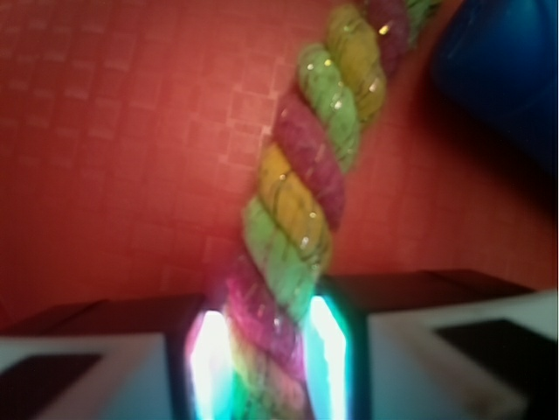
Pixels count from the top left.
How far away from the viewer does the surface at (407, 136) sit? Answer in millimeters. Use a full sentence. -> The surface at (407, 136) is at a depth of 63 millimeters.
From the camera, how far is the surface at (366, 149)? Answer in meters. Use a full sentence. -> Seen from the camera, the surface at (366, 149) lies at a depth of 0.063 meters.
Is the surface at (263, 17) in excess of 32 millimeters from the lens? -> yes
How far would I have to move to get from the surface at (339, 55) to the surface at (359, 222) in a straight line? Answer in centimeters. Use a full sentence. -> The real-world distance between the surface at (339, 55) and the surface at (359, 222) is approximately 3.5 centimeters.
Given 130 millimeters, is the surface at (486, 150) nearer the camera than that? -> yes
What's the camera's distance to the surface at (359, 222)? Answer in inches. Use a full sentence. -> Looking through the camera, the surface at (359, 222) is about 2.5 inches away.
